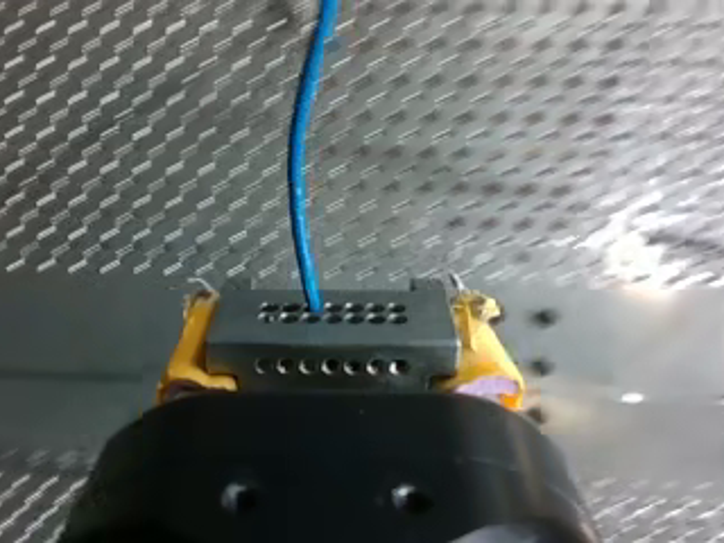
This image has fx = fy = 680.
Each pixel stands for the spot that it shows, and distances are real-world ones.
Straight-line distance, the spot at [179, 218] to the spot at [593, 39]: 276 mm.
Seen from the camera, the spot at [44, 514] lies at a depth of 456 mm.
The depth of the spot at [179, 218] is 437 mm.
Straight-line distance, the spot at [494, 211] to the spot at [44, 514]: 363 mm.
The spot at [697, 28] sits 412 mm from the camera.
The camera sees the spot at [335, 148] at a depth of 429 mm.
